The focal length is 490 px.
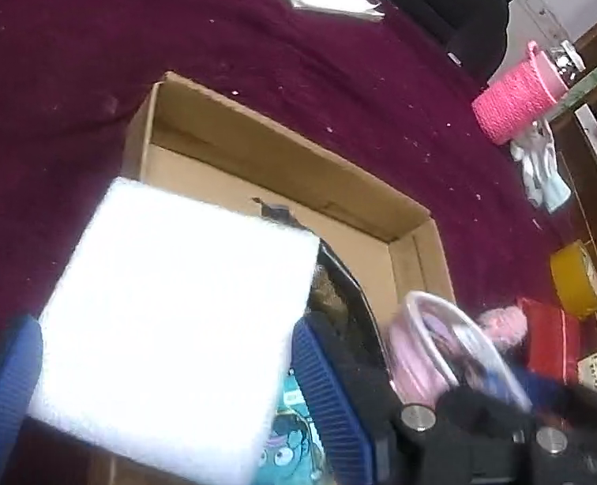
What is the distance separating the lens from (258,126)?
0.742ft

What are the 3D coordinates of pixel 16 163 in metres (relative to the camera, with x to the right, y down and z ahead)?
(-0.106, -0.029, 0.161)

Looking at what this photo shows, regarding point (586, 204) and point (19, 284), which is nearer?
point (19, 284)

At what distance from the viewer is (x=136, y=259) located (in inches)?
5.09

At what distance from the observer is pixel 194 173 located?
23.1 centimetres

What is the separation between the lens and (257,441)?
11.4 cm

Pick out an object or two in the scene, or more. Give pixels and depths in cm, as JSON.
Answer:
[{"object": "white foam block", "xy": [178, 324], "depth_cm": 12.2}]

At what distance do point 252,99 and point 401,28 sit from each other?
417 millimetres

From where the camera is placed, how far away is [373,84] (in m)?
0.451

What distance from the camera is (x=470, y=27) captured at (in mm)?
1539

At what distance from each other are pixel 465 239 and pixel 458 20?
1.397 m

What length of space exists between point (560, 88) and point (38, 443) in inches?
28.05

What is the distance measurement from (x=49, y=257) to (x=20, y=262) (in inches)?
0.46

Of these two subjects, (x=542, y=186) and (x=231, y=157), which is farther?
(x=542, y=186)

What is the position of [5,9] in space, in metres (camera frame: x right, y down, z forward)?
(-0.140, -0.115, 0.186)

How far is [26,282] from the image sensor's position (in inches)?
5.79

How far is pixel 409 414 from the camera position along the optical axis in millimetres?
84

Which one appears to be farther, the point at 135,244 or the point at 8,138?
the point at 8,138
